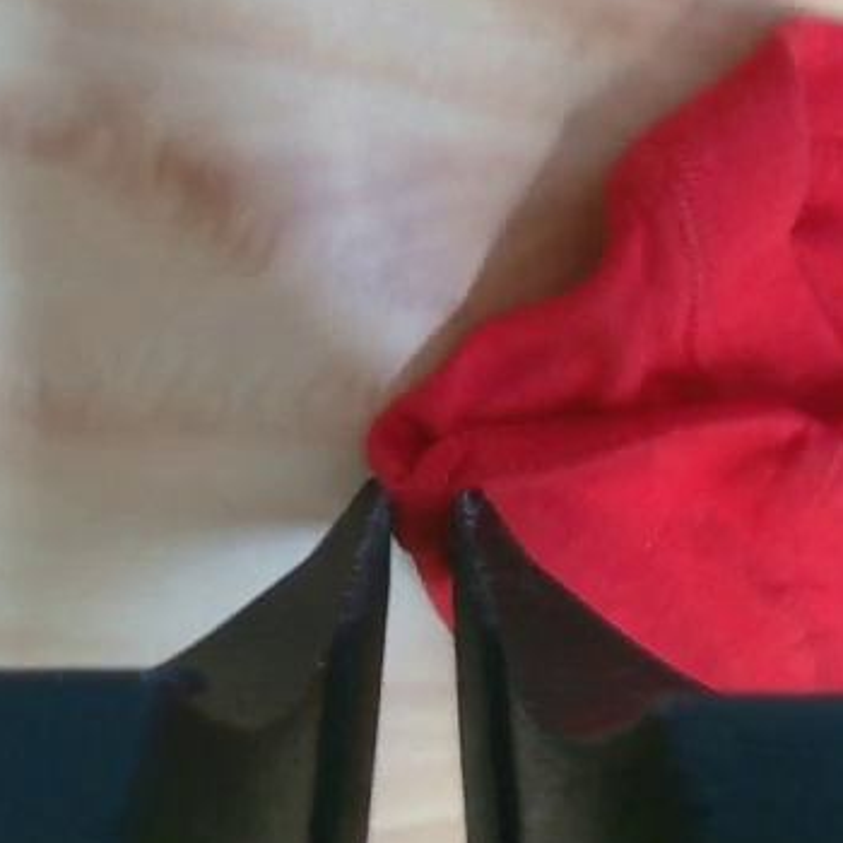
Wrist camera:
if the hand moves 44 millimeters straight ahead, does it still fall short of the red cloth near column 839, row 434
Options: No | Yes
No
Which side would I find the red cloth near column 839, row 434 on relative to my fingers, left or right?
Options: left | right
right
